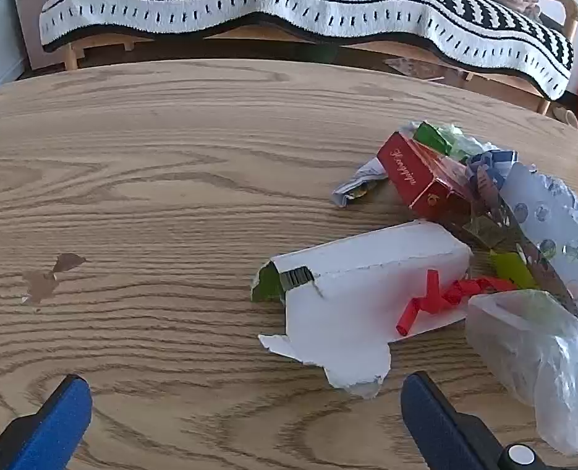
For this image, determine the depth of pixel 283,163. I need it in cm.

26.8 cm

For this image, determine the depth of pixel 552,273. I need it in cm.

15.0 cm

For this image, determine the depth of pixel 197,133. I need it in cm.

28.3 cm

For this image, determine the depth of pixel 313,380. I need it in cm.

16.8 cm

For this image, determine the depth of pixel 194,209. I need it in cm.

22.9 cm

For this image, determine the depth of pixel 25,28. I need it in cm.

112.0 cm

